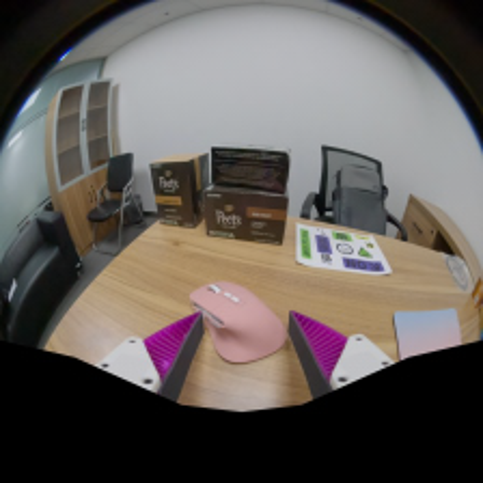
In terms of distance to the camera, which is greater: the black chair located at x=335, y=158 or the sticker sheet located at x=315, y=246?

Measured from the camera, the farther of the black chair located at x=335, y=158 and the sticker sheet located at x=315, y=246 is the black chair.

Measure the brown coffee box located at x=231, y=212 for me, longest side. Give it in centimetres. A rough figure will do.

The estimate for the length of the brown coffee box located at x=231, y=212 is 15 centimetres.

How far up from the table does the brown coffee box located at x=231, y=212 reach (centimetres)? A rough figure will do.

The brown coffee box located at x=231, y=212 stands 10 centimetres high.

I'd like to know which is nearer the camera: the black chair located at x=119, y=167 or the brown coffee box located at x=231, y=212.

Between the black chair located at x=119, y=167 and the brown coffee box located at x=231, y=212, the lens is nearest to the brown coffee box.

